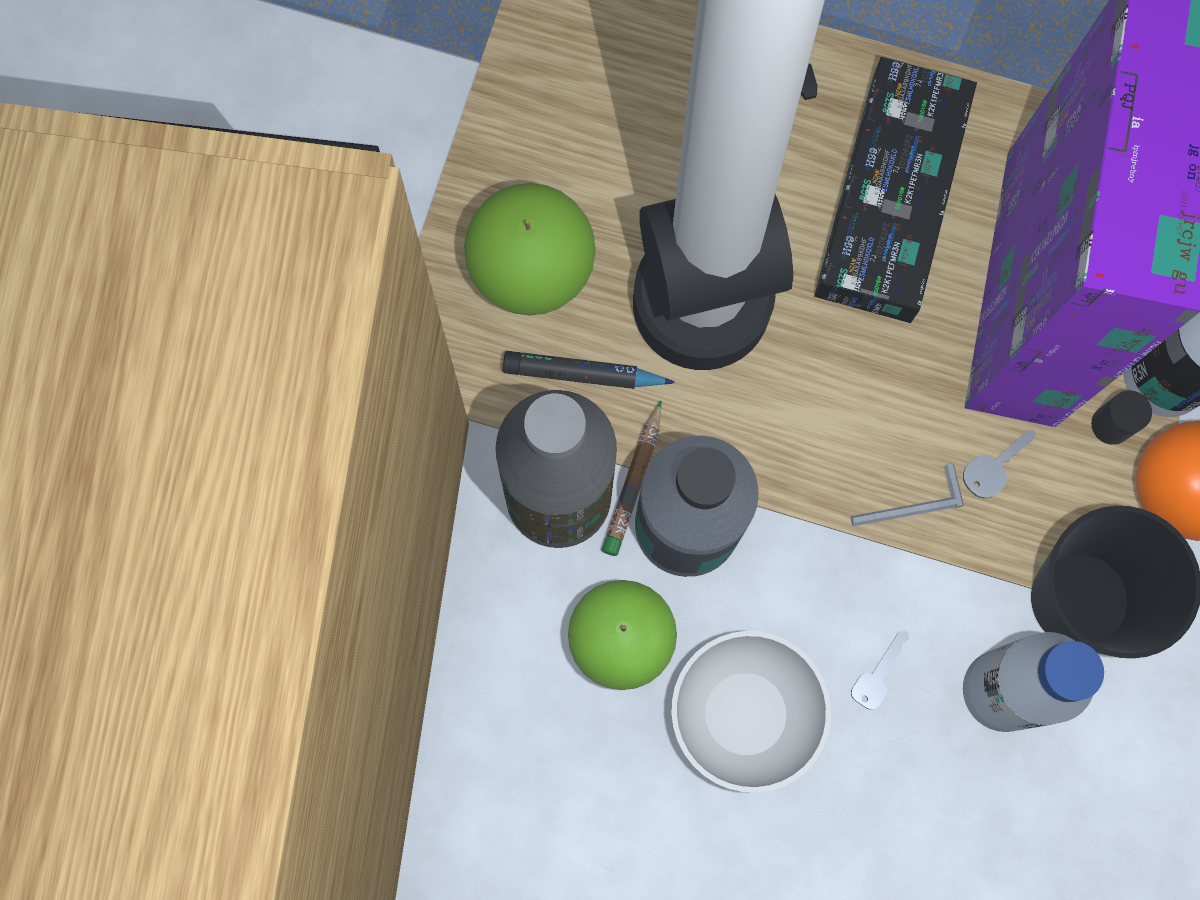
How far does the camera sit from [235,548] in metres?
0.559

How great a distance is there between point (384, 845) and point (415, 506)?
18.7 centimetres

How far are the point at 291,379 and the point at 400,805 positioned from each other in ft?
1.243

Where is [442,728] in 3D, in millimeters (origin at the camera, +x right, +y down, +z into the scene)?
(-92, 163, 944)

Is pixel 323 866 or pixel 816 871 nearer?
pixel 323 866

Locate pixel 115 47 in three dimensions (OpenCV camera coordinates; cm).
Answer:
(-31.0, -25.7, 103.4)

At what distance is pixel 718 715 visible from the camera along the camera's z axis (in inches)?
37.18

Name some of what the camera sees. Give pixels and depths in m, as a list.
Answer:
- bowl [751,711]: 0.945 m

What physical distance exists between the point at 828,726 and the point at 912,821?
82 millimetres

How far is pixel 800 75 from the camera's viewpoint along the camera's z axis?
2.223ft

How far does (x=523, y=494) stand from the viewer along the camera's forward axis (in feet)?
2.745

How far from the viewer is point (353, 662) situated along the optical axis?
0.639m

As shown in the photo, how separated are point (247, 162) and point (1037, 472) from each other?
567 millimetres

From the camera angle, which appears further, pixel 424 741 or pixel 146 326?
pixel 424 741

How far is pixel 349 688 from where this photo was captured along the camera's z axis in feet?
2.093

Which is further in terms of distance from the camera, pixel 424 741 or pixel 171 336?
pixel 424 741

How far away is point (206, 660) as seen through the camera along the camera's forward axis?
55.0 centimetres

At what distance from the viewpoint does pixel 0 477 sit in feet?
1.846
